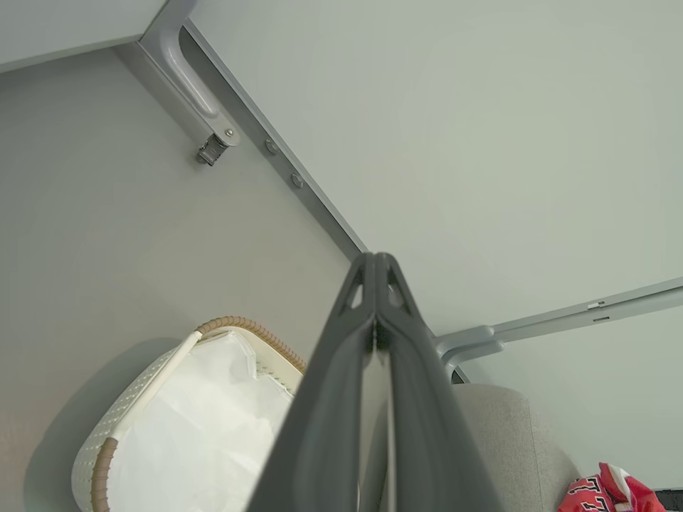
[request] What's the depth to the spot at pixel (88, 204), in millimeters? Return JSON.
[reply] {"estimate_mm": 474}
[request] Estimate how far from the lens the spot at pixel (618, 424) is. (Unit: millimeters) Return JSON.
[reply] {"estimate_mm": 989}
[request] Guess how far the spot at pixel (94, 23) is from the lens. (Unit: millimeters) Return JSON.
[reply] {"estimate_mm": 414}
[request] The spot at pixel (93, 210) is it farther from camera than the spot at pixel (373, 188)? Return JSON.
[reply] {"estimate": false}
